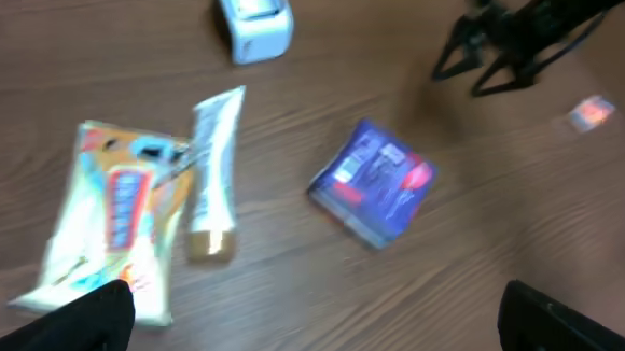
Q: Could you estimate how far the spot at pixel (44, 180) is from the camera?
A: 376 millimetres
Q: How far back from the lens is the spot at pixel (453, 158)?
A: 579 millimetres
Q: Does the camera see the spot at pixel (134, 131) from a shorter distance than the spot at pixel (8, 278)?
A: No
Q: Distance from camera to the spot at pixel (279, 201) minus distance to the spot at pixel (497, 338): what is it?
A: 365 millimetres
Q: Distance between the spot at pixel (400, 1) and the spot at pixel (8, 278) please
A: 767 millimetres
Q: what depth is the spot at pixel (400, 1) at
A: 722 millimetres
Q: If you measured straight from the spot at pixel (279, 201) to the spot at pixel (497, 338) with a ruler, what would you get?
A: 376 millimetres
